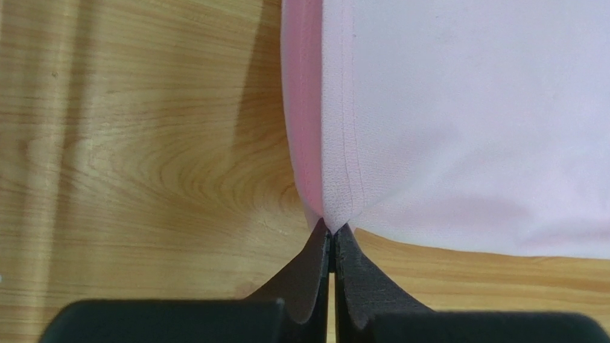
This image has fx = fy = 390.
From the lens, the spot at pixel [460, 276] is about 24 cm away.
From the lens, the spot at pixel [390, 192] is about 20 cm away.
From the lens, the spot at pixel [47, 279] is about 16 cm away.
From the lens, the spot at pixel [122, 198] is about 16 cm away.
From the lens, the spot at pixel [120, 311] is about 3 cm away.
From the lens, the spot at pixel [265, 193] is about 18 cm away.
